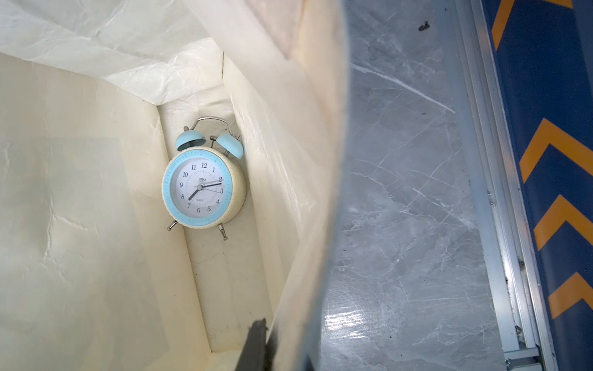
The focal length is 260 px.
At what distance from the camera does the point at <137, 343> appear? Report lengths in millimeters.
238mm
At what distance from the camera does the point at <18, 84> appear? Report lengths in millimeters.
171mm
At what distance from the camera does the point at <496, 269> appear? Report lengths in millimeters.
339mm
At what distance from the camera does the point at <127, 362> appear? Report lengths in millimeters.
225mm
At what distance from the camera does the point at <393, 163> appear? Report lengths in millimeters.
323mm
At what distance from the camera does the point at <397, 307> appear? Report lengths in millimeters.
320mm
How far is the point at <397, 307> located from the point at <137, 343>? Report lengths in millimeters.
291mm
